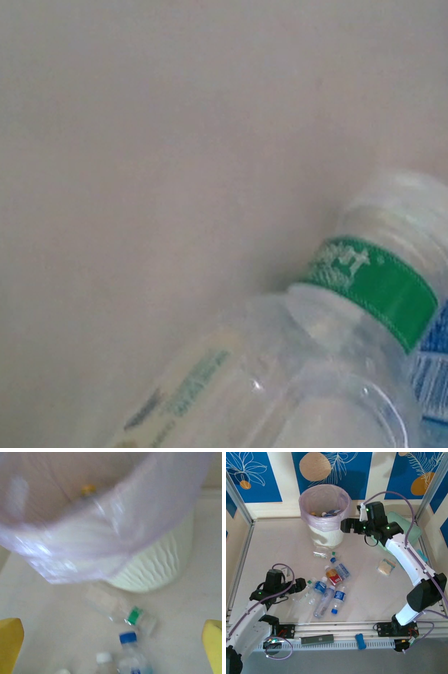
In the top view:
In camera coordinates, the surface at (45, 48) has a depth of 16.1 centimetres.
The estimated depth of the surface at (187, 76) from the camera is 17.9 centimetres.
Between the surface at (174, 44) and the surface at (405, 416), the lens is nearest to the surface at (405, 416).
